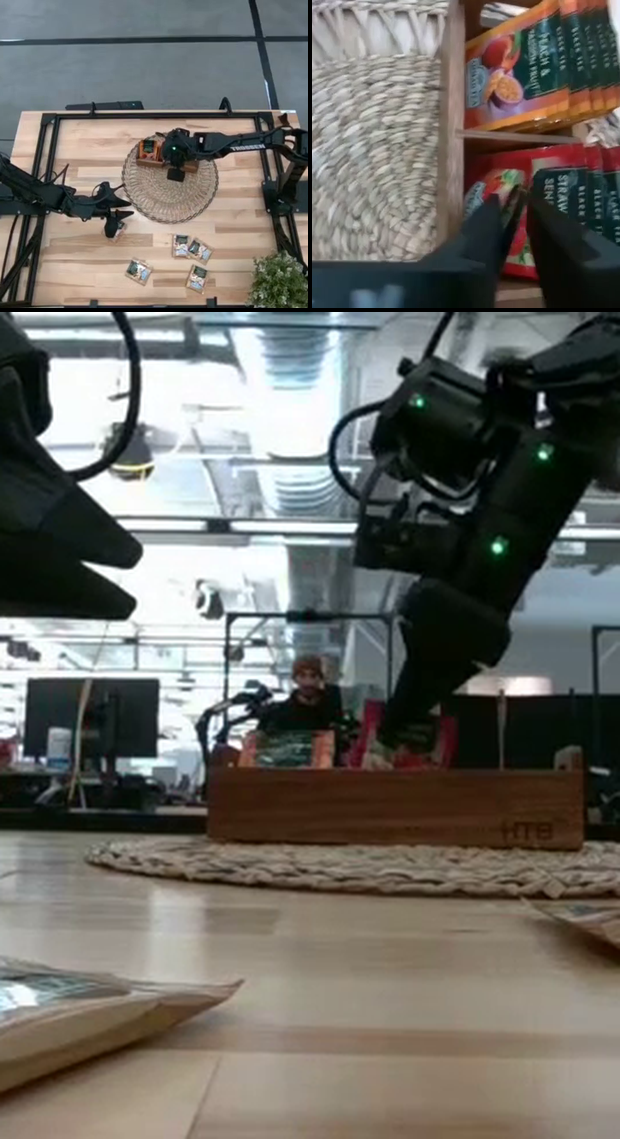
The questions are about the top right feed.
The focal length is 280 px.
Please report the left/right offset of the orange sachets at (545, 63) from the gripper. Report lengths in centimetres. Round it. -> right 2 centimetres
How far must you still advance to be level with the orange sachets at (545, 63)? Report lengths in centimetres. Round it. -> approx. 5 centimetres
